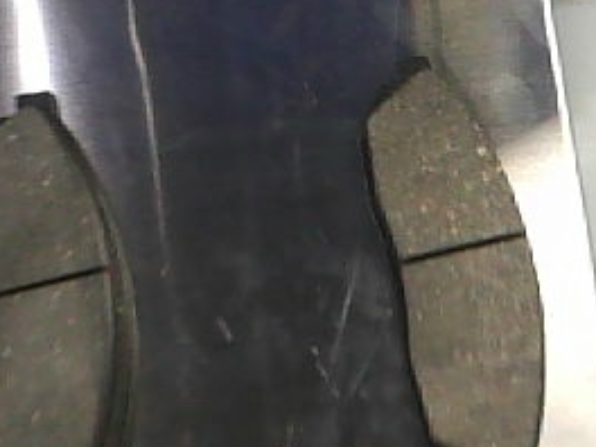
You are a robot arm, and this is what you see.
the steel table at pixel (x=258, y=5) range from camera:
31.5 cm
